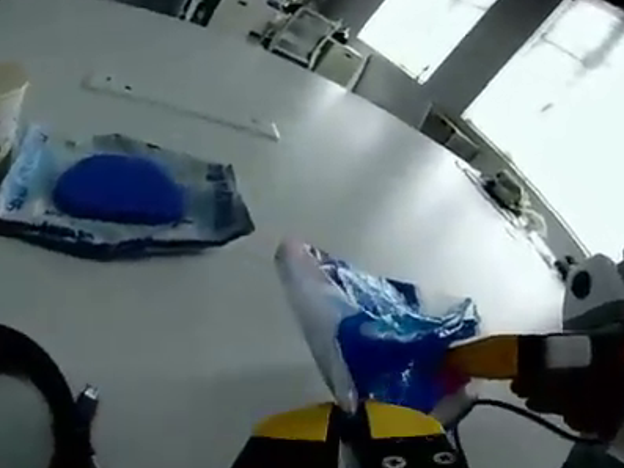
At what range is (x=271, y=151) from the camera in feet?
1.436

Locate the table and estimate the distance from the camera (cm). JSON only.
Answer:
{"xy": [308, 198], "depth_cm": 40.3}

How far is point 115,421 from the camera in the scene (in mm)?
132

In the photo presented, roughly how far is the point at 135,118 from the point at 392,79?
4.353ft

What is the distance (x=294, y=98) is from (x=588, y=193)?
6.835 ft

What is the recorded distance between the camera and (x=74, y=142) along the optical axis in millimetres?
231

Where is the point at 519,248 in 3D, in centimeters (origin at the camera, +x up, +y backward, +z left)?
(-3.9, -91.3, -65.9)

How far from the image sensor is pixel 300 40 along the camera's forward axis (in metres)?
2.828

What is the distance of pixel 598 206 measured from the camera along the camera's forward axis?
1.561m

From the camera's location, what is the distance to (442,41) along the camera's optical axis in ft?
9.136

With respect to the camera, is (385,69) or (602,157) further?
(602,157)

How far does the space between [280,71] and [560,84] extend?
7.574 ft

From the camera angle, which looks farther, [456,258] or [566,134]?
[566,134]

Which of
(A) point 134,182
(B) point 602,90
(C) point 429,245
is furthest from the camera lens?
(B) point 602,90

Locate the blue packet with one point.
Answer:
[389, 340]

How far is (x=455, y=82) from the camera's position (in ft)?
8.481

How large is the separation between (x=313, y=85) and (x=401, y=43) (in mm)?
3118

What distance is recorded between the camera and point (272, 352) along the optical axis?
0.728 feet

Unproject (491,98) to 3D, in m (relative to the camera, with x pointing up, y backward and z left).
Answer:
(1.164, -2.306, -1.444)
